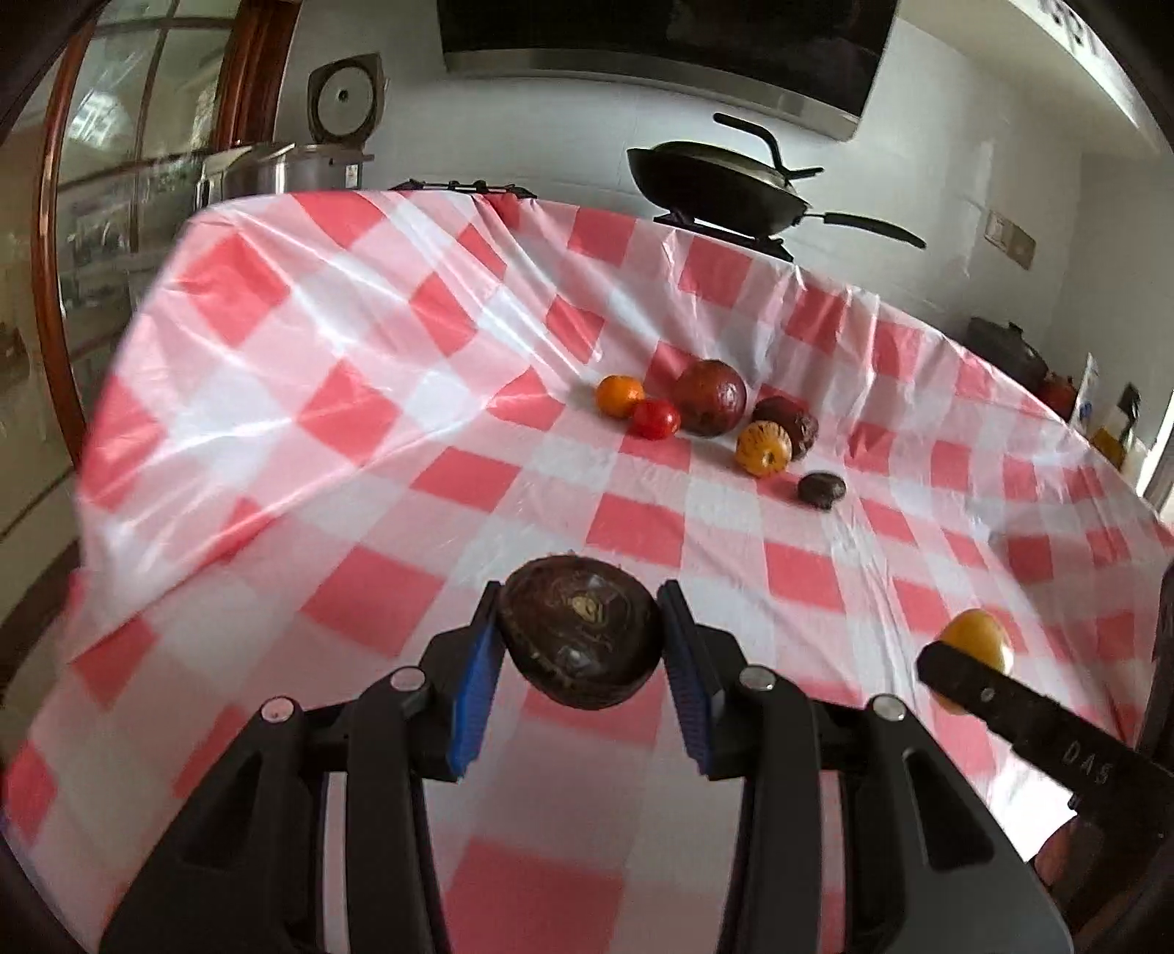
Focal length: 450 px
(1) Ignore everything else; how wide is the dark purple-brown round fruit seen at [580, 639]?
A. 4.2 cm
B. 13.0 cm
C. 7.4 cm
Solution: A. 4.2 cm
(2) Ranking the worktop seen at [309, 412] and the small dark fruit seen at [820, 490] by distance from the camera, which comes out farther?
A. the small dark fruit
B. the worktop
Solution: A. the small dark fruit
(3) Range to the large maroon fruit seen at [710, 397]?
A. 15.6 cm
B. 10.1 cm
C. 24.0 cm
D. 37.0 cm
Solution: D. 37.0 cm
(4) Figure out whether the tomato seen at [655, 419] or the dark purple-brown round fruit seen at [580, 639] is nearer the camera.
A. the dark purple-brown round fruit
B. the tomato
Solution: A. the dark purple-brown round fruit
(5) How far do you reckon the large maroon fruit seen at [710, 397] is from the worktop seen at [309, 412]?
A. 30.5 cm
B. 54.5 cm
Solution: A. 30.5 cm
